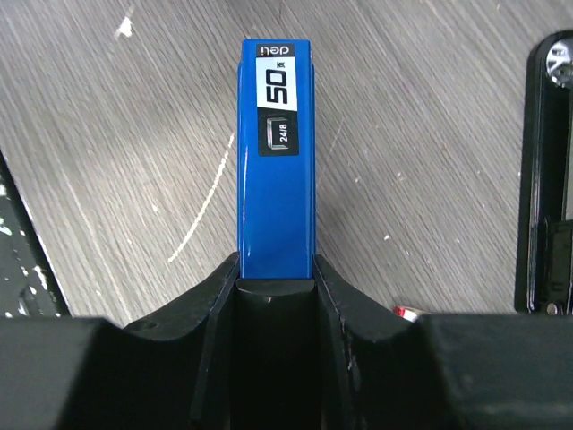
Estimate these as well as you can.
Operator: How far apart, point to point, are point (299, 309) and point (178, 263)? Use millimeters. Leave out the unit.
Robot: 107
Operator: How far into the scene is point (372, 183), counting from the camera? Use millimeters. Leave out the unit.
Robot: 190
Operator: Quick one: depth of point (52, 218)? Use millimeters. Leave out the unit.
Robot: 201
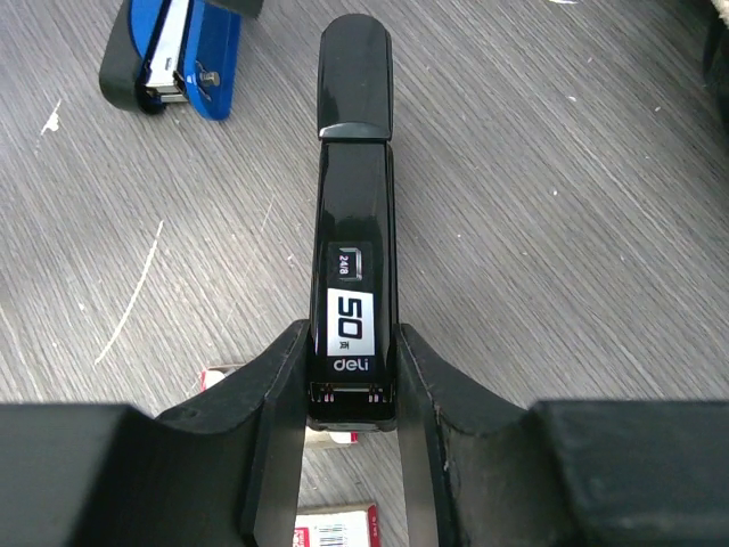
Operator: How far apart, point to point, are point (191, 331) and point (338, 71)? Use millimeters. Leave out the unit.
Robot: 143
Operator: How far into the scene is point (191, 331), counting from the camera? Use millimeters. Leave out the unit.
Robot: 225
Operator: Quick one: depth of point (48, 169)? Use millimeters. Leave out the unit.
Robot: 251
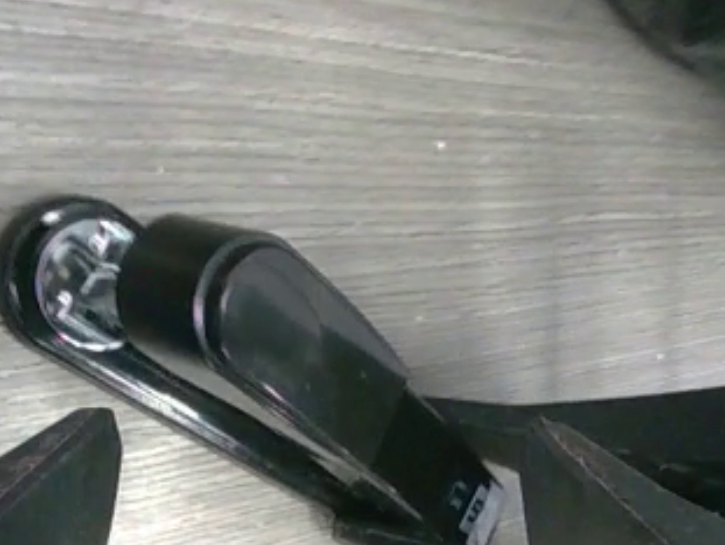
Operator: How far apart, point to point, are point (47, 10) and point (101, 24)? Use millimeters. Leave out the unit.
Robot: 13
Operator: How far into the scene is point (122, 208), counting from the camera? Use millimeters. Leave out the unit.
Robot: 214
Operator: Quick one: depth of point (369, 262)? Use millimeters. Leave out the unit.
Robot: 265
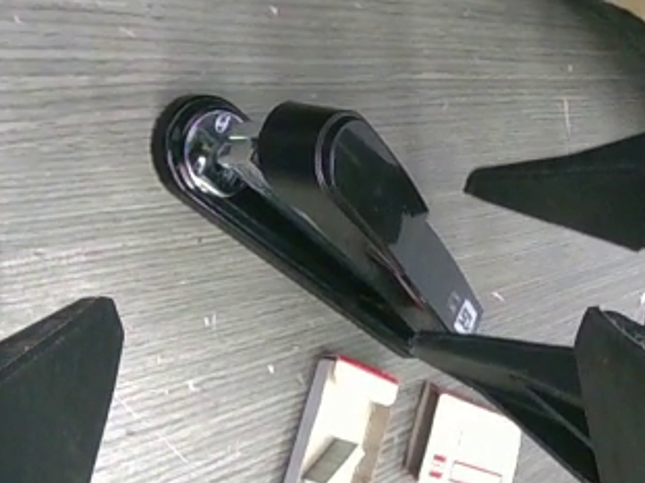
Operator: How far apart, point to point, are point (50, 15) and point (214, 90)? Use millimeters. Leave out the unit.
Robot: 60
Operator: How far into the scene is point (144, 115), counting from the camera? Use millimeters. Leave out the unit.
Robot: 262
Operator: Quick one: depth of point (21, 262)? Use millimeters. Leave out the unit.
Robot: 236
